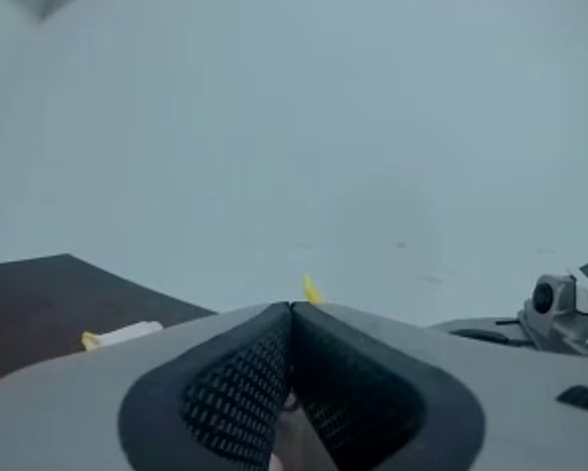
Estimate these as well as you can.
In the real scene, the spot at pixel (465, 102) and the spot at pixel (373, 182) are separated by 43 centimeters, point to point.
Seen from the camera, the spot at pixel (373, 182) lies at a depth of 90 centimeters.
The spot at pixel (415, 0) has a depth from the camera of 83 centimeters.
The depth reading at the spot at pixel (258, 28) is 86 centimeters.
